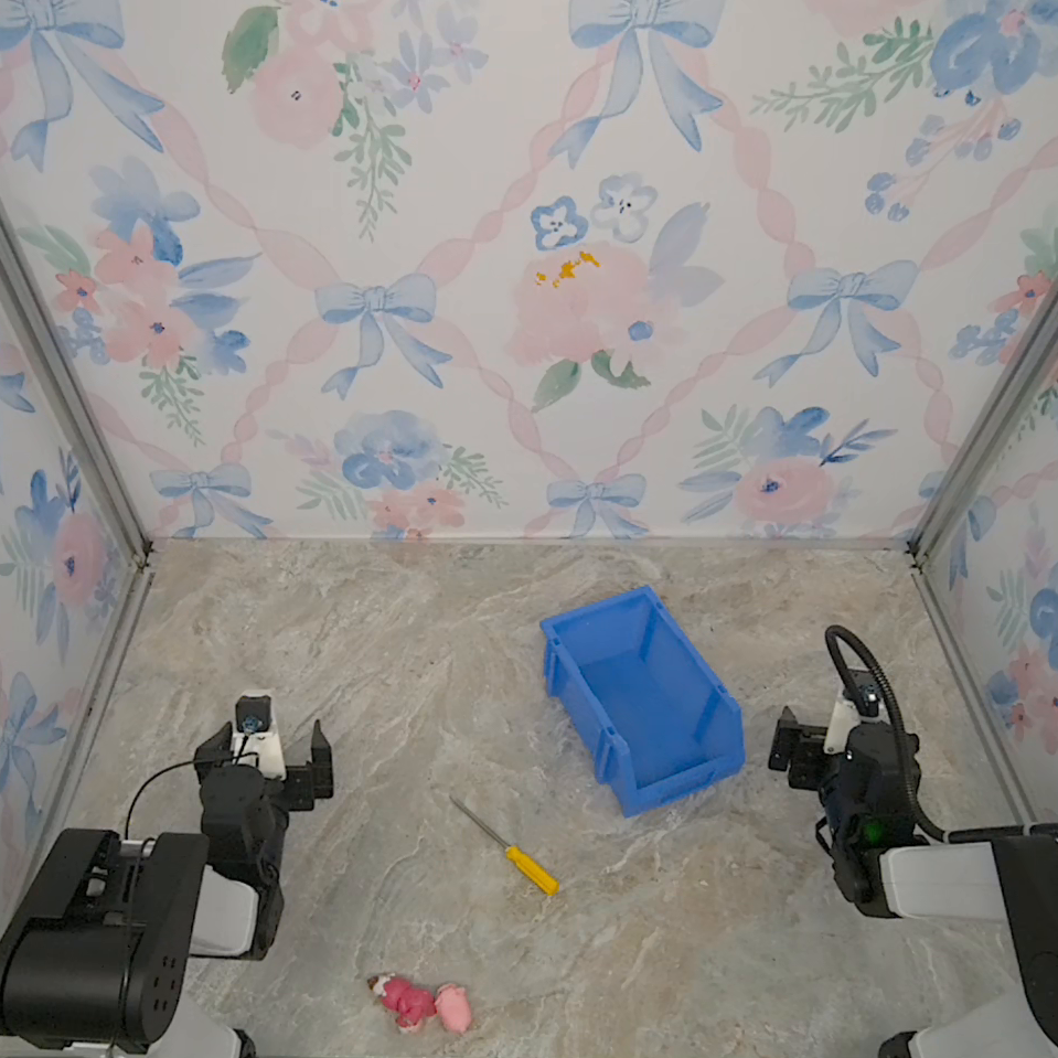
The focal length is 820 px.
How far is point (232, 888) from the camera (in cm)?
65.7
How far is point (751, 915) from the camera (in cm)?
88.7
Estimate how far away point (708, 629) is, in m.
1.131
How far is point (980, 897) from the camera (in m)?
0.579
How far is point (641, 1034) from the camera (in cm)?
81.1
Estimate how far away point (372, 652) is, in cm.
110.2
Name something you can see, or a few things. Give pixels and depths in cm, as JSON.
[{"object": "pink plush toy", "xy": [409, 1005], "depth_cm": 79.3}]
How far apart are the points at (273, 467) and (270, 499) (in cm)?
6.6
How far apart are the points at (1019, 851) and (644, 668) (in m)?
0.592
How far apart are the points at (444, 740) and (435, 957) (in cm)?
26.0
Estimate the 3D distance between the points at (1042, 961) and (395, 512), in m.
0.940
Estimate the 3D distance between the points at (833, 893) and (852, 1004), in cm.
11.5
